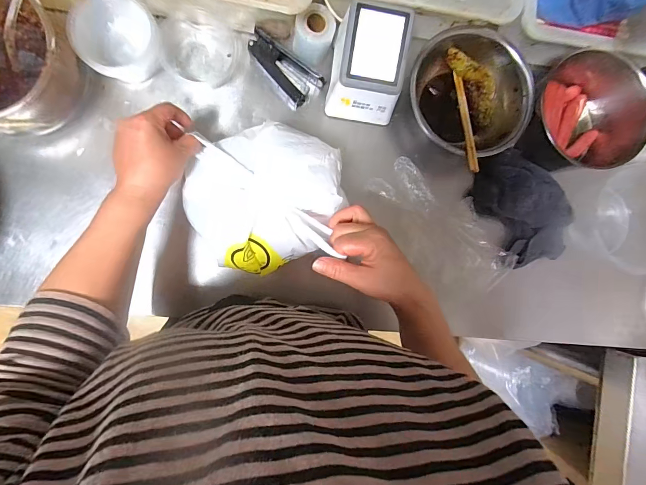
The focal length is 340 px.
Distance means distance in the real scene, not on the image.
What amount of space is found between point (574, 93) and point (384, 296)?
491mm

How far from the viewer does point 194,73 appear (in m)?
0.51

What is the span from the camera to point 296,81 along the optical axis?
506mm

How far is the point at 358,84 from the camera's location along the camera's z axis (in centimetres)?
45.7

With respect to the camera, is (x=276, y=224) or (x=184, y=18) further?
(x=184, y=18)

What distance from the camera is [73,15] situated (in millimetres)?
431

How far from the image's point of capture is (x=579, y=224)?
1.892 feet

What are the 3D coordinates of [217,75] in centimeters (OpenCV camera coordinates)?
(-15.8, -24.9, 51.3)

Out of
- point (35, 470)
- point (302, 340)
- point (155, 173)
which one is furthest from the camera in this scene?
point (155, 173)

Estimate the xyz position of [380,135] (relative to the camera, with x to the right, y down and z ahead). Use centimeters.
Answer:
(9.5, -17.6, 56.3)

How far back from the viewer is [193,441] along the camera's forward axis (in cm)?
18.4

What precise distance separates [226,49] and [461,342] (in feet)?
3.50

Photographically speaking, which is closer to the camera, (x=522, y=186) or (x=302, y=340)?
(x=302, y=340)

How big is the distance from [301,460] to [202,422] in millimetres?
59

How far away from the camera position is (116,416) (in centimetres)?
19.3

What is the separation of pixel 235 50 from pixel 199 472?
0.53 meters

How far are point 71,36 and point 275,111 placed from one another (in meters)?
0.27

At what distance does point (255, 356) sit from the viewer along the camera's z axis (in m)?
0.24

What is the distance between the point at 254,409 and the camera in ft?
0.66

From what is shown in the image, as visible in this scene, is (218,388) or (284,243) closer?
(218,388)

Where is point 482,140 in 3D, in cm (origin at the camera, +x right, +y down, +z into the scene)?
(25.2, -16.1, 54.2)

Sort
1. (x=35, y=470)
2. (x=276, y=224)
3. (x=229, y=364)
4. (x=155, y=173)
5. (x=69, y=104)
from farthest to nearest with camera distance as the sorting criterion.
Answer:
(x=69, y=104), (x=276, y=224), (x=155, y=173), (x=229, y=364), (x=35, y=470)

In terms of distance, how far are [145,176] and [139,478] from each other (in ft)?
0.91
